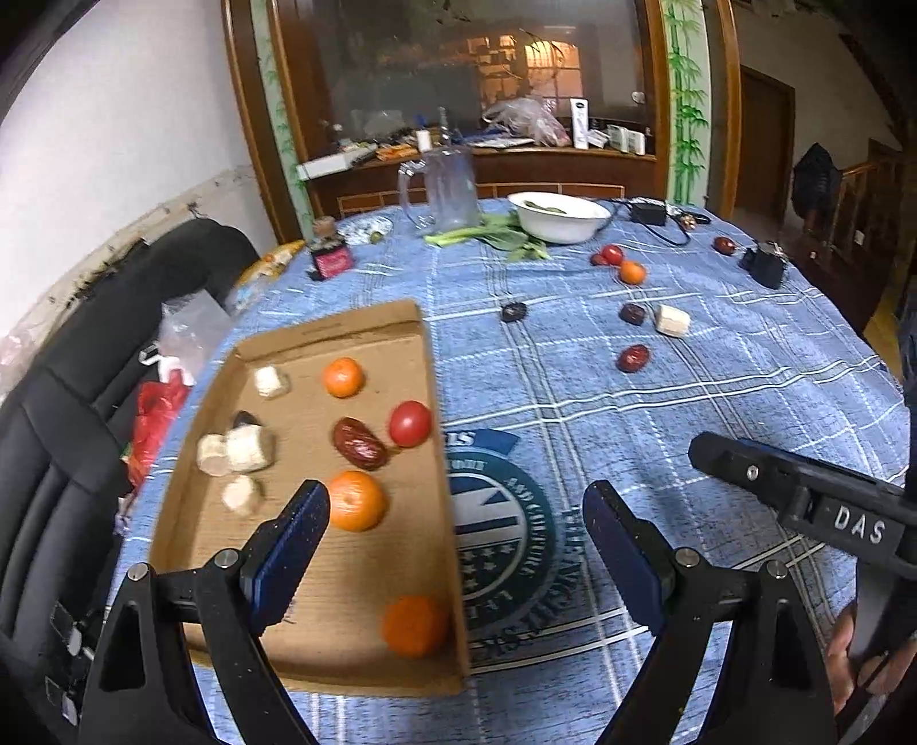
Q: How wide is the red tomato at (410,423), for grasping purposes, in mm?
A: approximately 30 millimetres
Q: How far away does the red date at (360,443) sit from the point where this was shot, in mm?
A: approximately 221 millimetres
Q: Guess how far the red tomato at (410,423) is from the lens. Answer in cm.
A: approximately 22.9 centimetres
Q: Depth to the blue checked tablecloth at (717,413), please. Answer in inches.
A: approximately 9.0 inches
